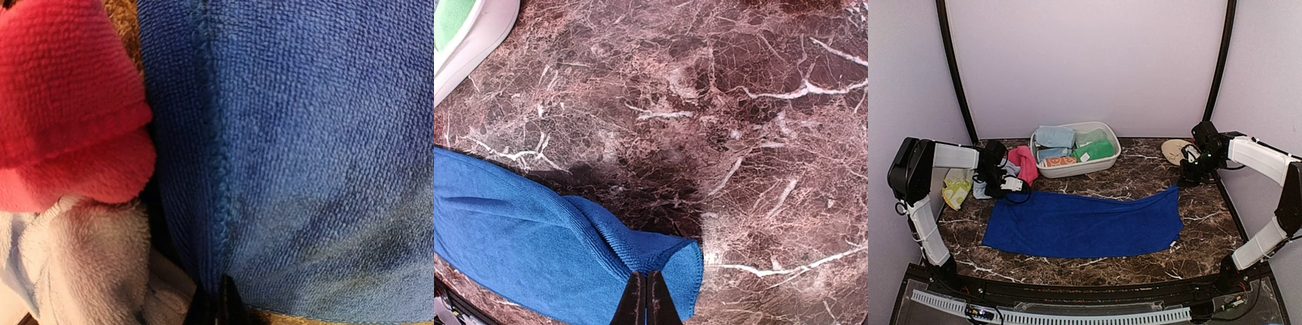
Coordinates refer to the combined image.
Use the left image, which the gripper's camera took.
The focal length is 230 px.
Taking 4 centimetres as the threshold, is the surface at <364, 281> beyond it from the camera?
Yes
depth of the pale blue towel @ <81, 264>
Don't use digits.
Six centimetres
The pink towel @ <61, 102> closer than 2 centimetres to the lens?
No
Compute the depth of the surface at <241, 165> in camera coordinates. Don't use digits.
Six centimetres
